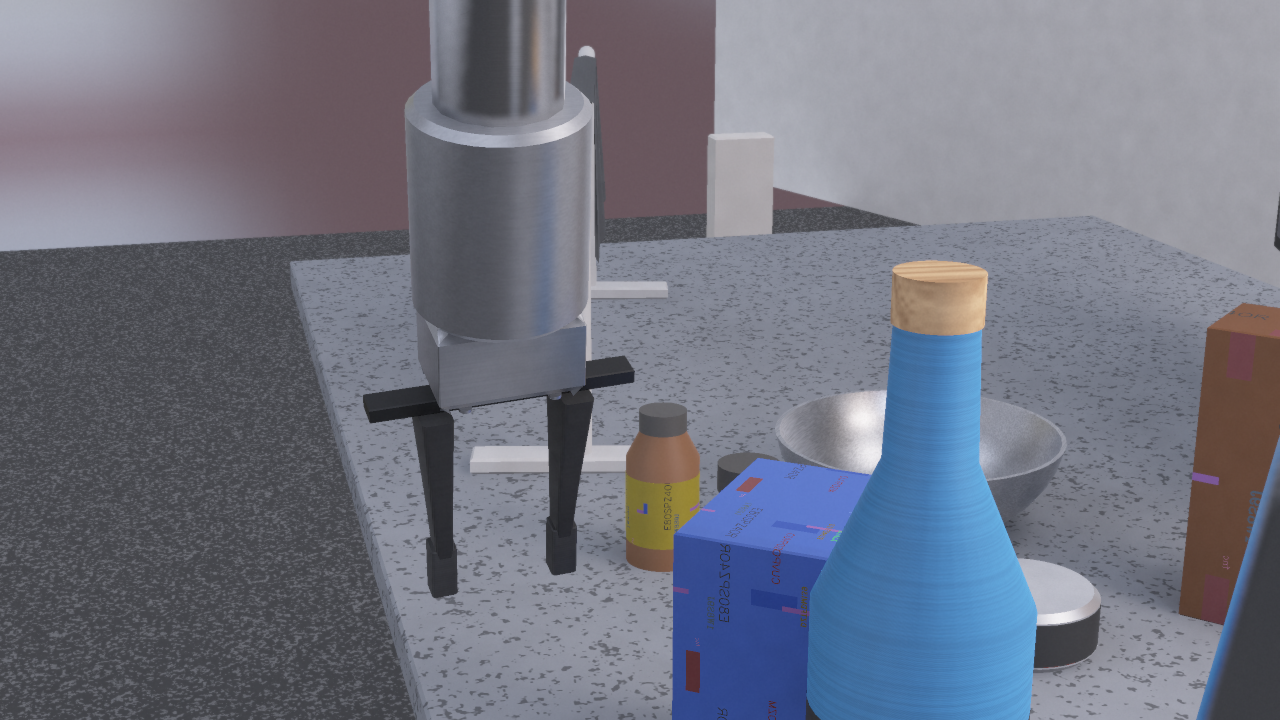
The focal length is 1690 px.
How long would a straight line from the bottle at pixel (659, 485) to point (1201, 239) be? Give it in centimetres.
Around 377 cm.
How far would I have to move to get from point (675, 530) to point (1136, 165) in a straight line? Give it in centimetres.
Around 388 cm.
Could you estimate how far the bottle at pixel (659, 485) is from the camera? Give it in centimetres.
Around 104 cm.
